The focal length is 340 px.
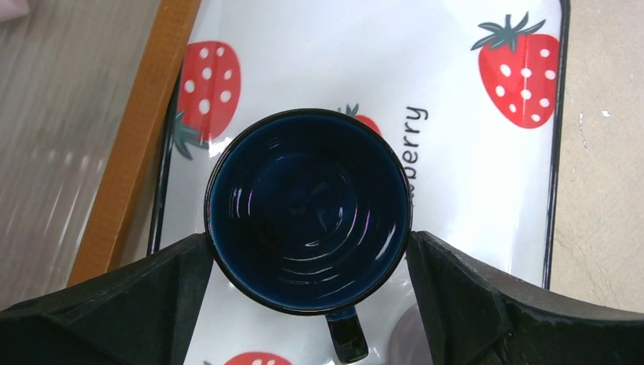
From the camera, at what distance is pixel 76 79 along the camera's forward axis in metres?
0.221

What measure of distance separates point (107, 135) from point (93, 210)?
0.054 metres

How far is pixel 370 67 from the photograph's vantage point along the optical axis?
237 millimetres

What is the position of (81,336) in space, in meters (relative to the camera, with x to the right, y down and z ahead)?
(-0.050, 0.032, 0.070)

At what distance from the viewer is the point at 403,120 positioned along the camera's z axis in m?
0.237

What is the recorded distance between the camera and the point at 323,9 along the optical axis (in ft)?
0.772

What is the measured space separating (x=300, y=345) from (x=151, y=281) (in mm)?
153

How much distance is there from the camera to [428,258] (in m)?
0.123

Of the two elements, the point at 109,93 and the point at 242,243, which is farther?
the point at 109,93

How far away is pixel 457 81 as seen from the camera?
0.793 feet

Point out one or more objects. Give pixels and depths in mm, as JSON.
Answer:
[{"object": "strawberry tray", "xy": [478, 188], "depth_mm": 239}, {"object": "dark blue cup", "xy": [309, 211], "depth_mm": 167}]

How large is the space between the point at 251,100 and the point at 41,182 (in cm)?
14.3

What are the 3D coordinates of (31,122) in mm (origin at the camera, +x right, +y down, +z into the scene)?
(-186, -38, 217)

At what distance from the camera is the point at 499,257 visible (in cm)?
23.8

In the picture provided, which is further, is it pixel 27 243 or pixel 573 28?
pixel 573 28

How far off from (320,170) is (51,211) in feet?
0.591

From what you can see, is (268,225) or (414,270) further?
(268,225)

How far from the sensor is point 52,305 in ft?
0.239
